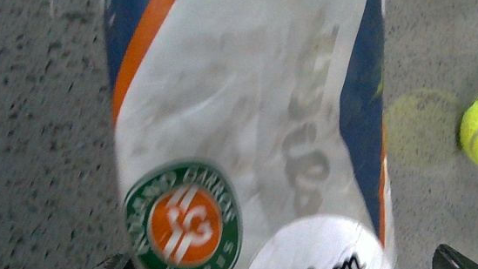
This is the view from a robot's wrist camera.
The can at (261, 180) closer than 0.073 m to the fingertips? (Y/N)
Y.
